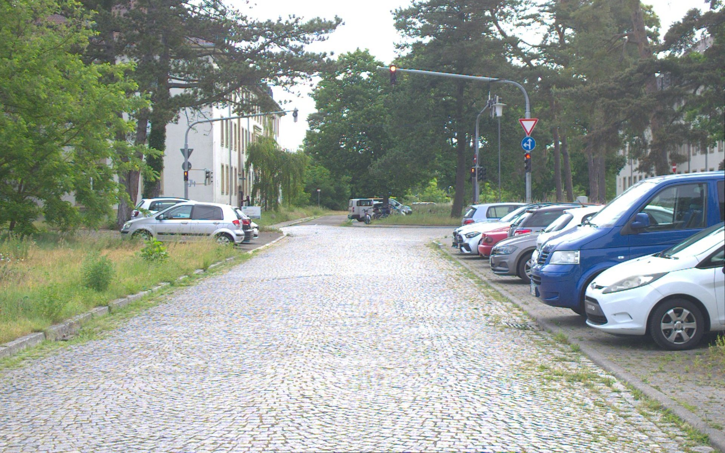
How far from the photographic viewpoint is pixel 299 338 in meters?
14.5

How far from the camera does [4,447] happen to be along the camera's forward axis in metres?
8.23

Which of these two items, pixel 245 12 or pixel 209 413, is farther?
pixel 245 12

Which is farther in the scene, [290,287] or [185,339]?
[290,287]

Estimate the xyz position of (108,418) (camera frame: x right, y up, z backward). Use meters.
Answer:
(-1.82, -1.41, -9.34)

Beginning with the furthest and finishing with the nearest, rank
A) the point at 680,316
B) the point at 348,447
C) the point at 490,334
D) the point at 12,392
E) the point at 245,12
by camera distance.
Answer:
the point at 245,12 → the point at 490,334 → the point at 680,316 → the point at 12,392 → the point at 348,447

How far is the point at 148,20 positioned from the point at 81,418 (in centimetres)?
4985

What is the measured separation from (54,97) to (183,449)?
29.4 metres

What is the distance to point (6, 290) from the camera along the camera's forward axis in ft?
60.0

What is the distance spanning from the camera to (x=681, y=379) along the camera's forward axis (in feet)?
38.8

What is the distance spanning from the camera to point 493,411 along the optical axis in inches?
383

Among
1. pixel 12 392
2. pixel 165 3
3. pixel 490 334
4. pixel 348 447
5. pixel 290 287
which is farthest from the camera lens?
pixel 165 3

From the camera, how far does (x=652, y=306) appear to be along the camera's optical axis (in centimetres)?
1381

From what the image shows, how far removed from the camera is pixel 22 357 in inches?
539

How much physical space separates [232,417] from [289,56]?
179ft

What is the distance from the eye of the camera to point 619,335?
46.4 ft

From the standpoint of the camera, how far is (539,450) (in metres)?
8.09

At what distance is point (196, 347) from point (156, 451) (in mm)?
5790

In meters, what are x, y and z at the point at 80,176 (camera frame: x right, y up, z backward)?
(-7.78, 1.25, -36.07)

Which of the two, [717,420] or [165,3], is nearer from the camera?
[717,420]

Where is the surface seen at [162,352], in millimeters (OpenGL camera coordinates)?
(-2073, -1359, -13595)

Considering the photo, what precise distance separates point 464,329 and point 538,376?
4.31 m

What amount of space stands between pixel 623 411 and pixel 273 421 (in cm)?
290
